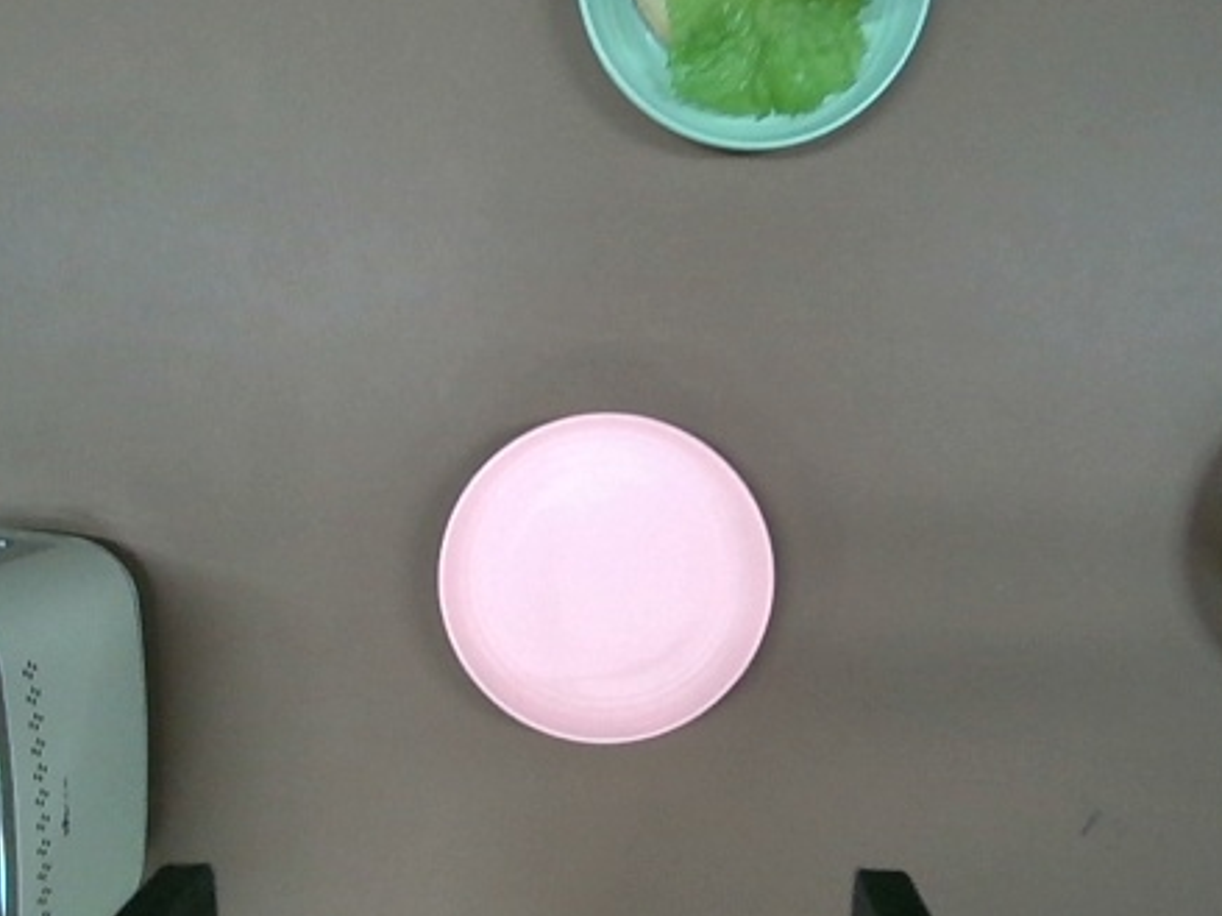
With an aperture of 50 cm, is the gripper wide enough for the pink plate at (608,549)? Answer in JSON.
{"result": true}
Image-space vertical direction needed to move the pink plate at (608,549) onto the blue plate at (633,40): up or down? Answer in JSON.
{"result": "up"}
